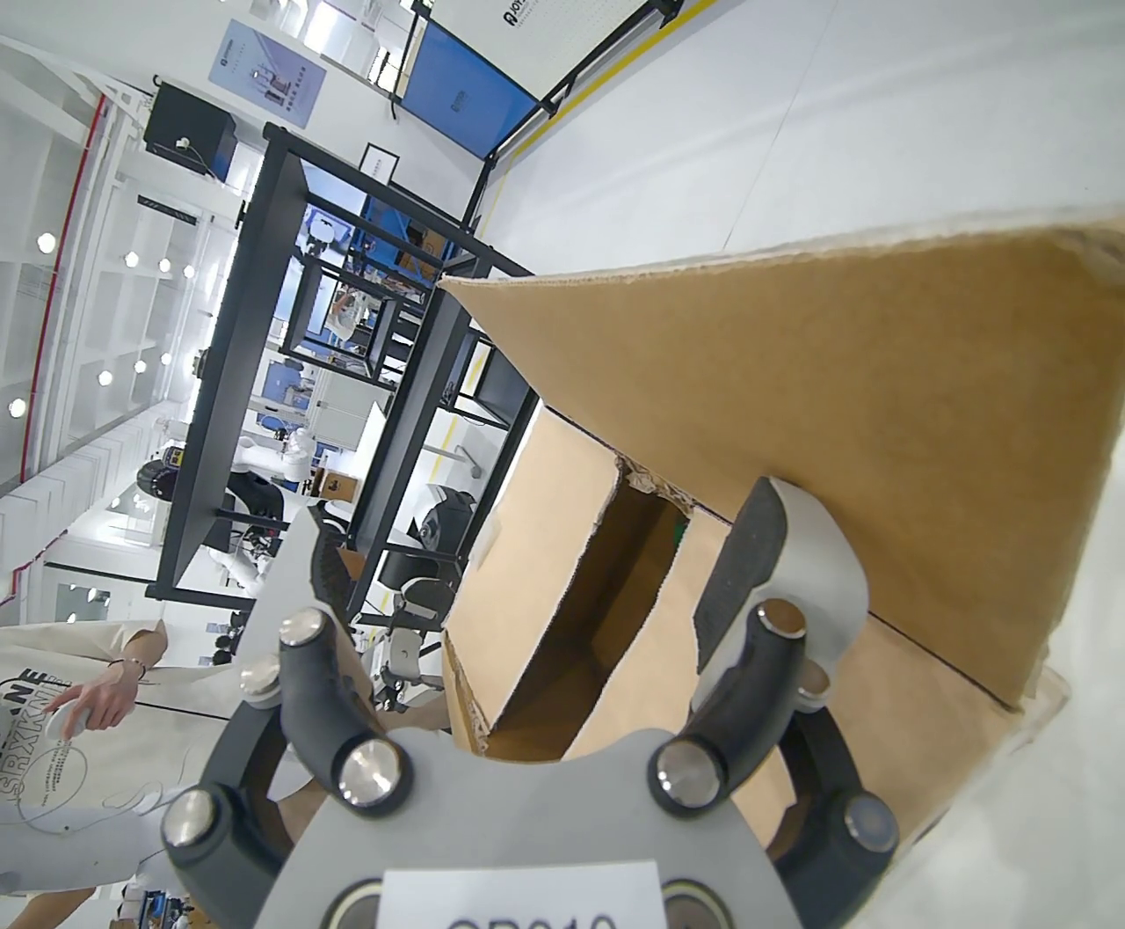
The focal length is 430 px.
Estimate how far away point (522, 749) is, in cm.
30.2
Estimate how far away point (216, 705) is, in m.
0.742
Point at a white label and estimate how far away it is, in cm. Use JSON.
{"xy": [591, 895], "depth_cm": 4.7}
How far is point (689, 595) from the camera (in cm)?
18.4
